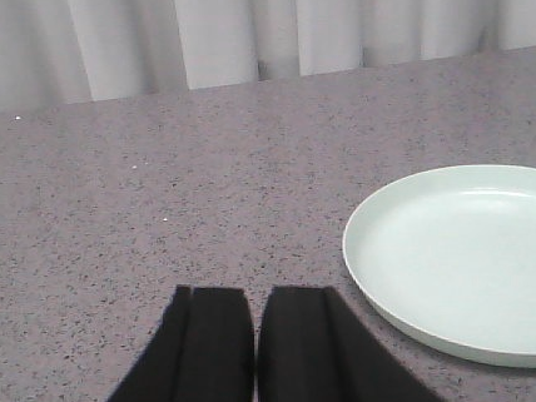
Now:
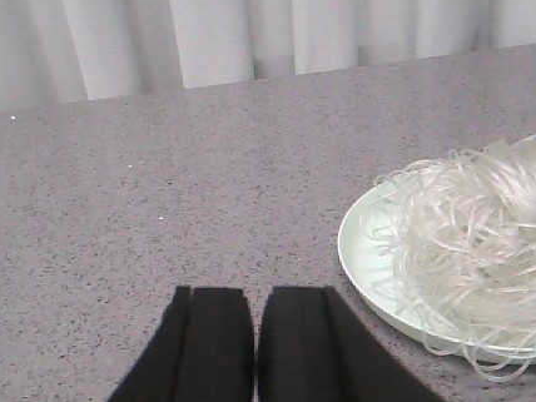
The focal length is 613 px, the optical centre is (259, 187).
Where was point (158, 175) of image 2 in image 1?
[163, 176]
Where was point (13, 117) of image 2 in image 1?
[18, 117]
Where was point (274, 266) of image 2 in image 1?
[279, 267]
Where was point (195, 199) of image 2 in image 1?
[200, 200]
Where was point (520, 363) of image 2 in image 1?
[527, 367]
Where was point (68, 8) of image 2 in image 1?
[73, 8]
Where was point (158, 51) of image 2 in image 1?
[163, 52]
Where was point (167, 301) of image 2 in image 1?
[168, 301]
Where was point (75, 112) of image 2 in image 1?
[80, 112]
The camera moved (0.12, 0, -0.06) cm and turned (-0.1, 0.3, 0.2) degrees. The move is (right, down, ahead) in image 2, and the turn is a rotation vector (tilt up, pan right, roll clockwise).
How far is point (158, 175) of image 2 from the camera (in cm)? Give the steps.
Same point in image 1: (163, 176)
Lens distortion: small
Corrected for the turn = (163, 176) rotated by (0.1, -0.3, -0.2) degrees = (160, 175)
Parallax in x = 160 - 158 = 2 px, too small to triangulate
Depth by eye ~ 54.2 cm
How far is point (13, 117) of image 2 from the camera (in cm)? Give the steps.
Same point in image 1: (18, 117)
Lens distortion: small
Corrected for the turn = (18, 117) rotated by (0.1, -0.3, -0.2) degrees = (14, 117)
Parallax in x = 14 - 13 = 1 px, too small to triangulate
Depth by eye ~ 71.3 cm
